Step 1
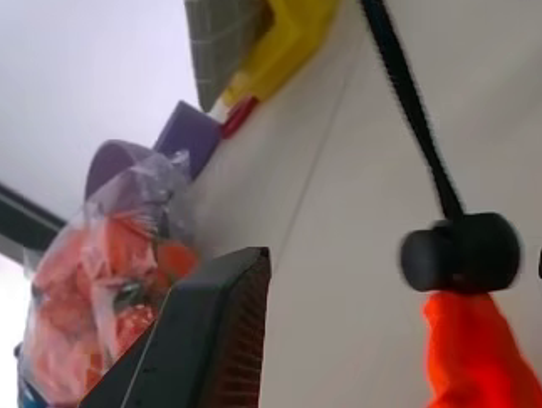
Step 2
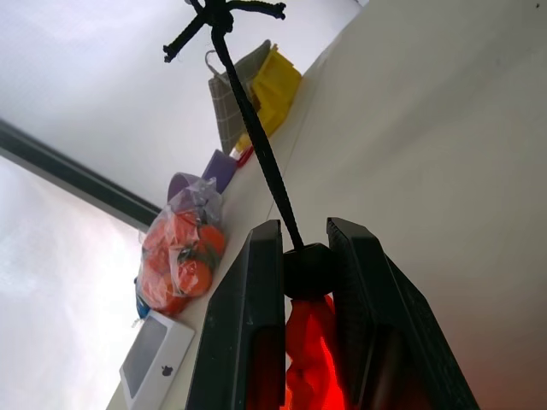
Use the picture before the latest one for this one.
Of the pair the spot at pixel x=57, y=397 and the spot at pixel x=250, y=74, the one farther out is the spot at pixel x=250, y=74.
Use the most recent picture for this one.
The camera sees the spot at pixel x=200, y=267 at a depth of 41.2 cm.
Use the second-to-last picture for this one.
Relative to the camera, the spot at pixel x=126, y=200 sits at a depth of 48.2 cm.
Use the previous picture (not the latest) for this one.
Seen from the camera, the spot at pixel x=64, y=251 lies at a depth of 53.5 cm.
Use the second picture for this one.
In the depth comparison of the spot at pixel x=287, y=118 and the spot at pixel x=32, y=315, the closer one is the spot at pixel x=287, y=118.
